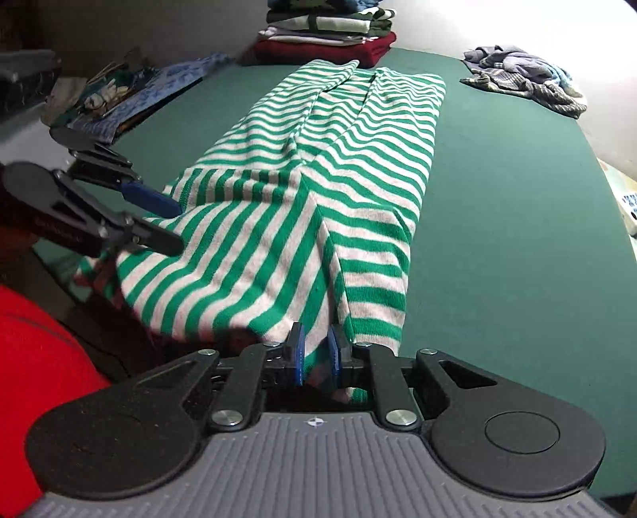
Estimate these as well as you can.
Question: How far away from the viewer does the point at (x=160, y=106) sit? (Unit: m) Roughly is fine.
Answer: About 0.60 meters from the camera.

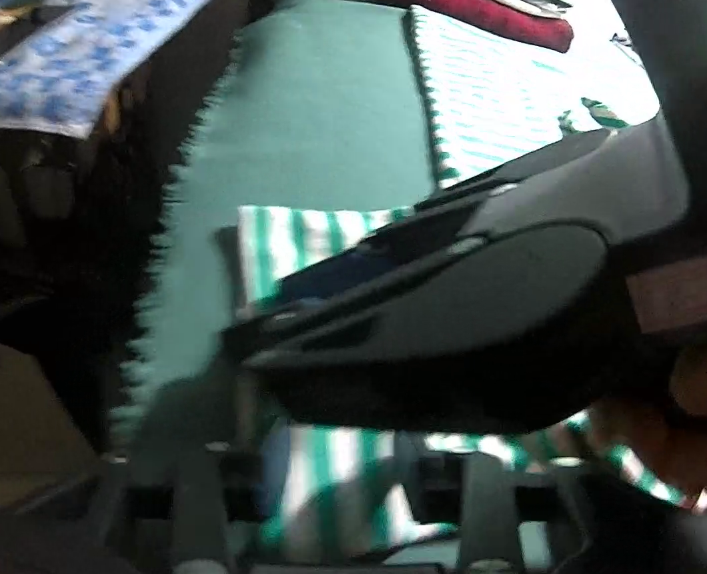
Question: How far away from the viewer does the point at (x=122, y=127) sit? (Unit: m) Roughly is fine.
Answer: About 0.62 meters from the camera.

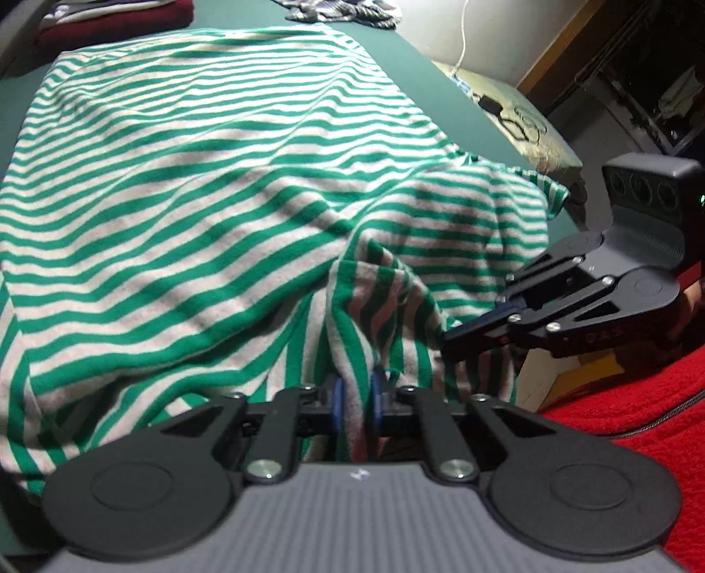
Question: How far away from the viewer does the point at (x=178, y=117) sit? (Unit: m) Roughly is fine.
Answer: About 0.22 meters from the camera.

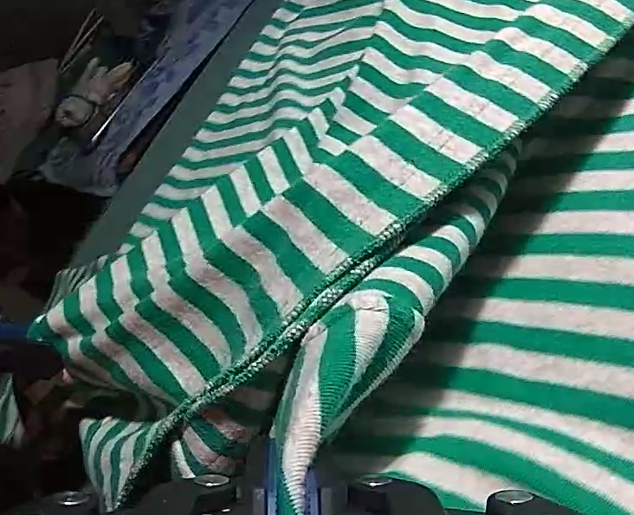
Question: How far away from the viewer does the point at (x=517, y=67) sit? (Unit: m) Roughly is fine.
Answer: About 0.22 meters from the camera.

